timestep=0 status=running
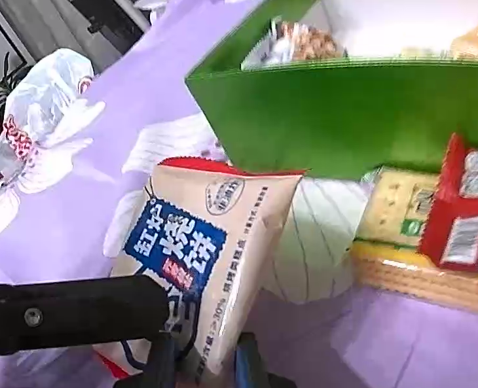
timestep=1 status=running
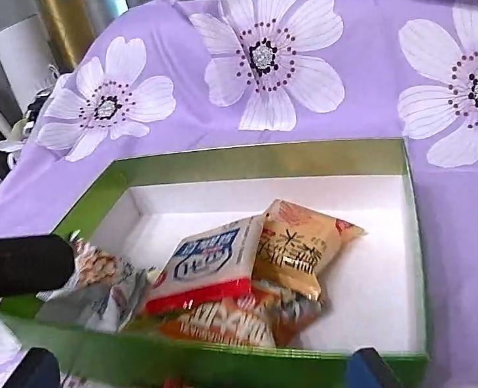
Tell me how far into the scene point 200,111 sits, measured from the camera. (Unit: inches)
Looks like 24.2 inches.
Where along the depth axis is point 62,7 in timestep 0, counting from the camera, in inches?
Roughly 66.9 inches from the viewpoint.
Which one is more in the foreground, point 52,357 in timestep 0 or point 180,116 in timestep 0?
Going with point 52,357 in timestep 0.
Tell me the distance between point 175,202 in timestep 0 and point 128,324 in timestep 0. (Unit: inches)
1.9 inches
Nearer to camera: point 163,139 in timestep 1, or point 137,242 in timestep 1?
The closer one is point 137,242 in timestep 1.
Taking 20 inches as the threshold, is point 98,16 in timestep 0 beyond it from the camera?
Yes.
